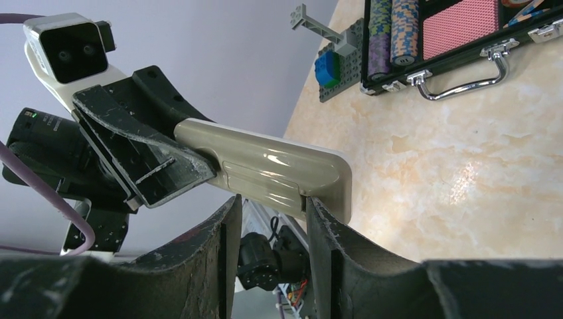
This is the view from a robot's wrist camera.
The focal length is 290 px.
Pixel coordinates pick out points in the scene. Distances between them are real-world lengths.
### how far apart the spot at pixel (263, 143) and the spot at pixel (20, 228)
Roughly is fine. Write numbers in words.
Seventy-three centimetres.

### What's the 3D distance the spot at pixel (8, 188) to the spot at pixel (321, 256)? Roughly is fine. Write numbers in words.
Seventy-four centimetres.

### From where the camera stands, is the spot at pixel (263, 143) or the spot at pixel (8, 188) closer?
The spot at pixel (263, 143).

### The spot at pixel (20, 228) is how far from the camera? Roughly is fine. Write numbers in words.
Sixty-one centimetres.

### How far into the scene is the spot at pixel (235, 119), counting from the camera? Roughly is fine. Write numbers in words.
Seventy-one centimetres.

